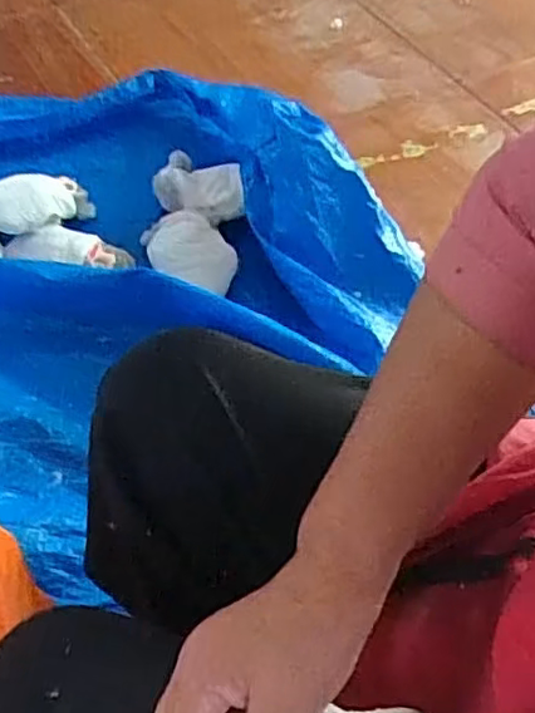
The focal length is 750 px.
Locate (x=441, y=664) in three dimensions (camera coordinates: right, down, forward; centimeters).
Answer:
(8.9, 15.7, 37.5)

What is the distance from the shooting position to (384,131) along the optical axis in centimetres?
130.8

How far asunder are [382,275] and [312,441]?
677mm

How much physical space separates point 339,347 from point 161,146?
0.500 metres

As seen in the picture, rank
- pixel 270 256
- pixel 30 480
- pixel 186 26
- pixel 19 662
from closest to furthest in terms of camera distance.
1. pixel 19 662
2. pixel 30 480
3. pixel 270 256
4. pixel 186 26

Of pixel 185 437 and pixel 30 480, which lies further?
pixel 30 480

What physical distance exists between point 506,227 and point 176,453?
0.771 feet

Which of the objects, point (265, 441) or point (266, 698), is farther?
point (265, 441)

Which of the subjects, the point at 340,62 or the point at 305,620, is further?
the point at 340,62

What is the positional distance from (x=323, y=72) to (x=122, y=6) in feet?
1.291

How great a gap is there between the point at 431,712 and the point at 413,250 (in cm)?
85.2

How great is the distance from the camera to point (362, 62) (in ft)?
4.861

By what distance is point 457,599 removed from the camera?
39.3 centimetres

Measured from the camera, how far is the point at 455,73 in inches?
58.91

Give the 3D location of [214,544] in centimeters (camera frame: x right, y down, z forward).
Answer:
(-3.4, 12.0, 47.2)

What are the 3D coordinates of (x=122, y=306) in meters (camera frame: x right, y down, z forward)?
(-0.191, -0.064, 1.001)

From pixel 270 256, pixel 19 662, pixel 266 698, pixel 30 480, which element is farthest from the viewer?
pixel 270 256

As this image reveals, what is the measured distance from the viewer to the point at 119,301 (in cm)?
99.9

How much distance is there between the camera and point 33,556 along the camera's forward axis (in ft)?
2.675

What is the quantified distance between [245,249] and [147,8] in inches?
25.57

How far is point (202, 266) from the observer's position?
3.611 feet

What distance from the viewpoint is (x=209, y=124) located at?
3.975 ft

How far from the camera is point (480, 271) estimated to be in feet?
1.147
